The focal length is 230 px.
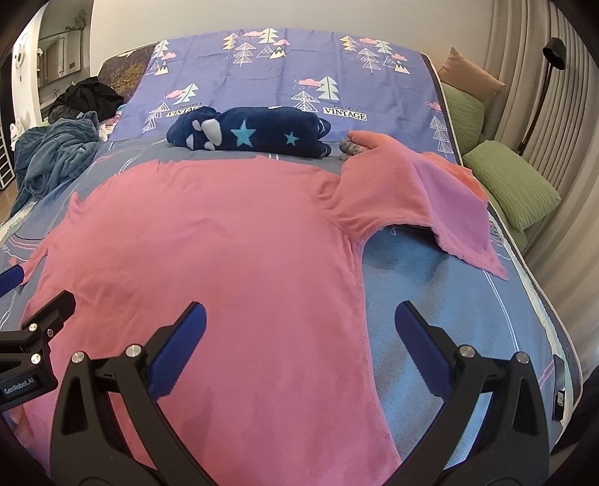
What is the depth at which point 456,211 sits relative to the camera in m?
0.269

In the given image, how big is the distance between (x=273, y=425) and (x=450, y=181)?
0.328m

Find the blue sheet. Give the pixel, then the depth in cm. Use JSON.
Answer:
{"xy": [431, 284], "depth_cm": 21.2}

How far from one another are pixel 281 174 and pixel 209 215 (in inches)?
5.05

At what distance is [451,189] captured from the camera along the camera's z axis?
0.852ft

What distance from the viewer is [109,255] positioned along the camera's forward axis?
0.596 ft

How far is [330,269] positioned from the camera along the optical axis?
206 mm

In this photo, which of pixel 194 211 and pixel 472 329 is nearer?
pixel 472 329

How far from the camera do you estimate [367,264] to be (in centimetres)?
22.1

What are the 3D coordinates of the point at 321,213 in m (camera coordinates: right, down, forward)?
(0.024, -0.026, 0.262)

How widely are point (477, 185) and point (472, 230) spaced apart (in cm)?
7.1

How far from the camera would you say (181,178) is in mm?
296

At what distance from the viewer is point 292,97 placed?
2.363ft

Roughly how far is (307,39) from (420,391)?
4.152 feet

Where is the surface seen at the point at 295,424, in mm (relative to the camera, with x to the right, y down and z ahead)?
(-3, 117, 108)

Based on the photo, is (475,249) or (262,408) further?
(475,249)

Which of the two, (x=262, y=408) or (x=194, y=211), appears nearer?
(x=262, y=408)

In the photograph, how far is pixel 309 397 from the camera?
0.122 meters
